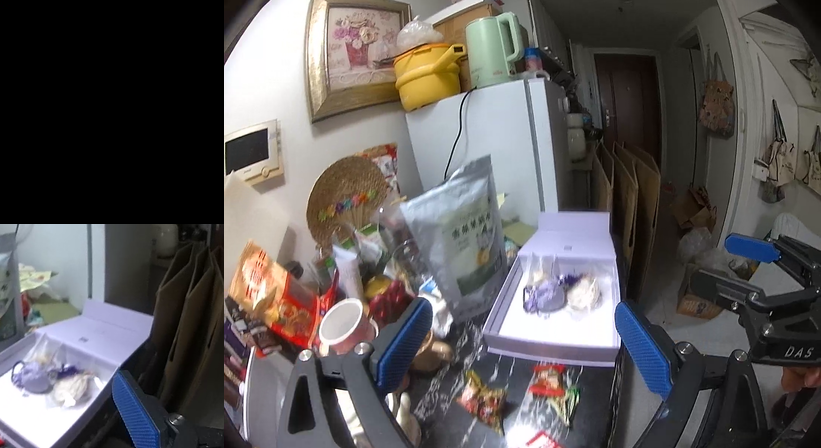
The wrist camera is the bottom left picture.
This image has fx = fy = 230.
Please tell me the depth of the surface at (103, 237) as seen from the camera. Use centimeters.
55.7 cm from the camera.

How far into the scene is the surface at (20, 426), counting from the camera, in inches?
Close to 13.8 in.

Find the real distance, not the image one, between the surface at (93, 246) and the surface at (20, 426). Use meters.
I'd say 0.481 m.

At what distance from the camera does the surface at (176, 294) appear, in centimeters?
Roughly 71.4 cm.

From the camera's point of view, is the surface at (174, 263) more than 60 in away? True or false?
false

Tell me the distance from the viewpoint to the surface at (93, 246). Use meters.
I'd say 0.587 m.

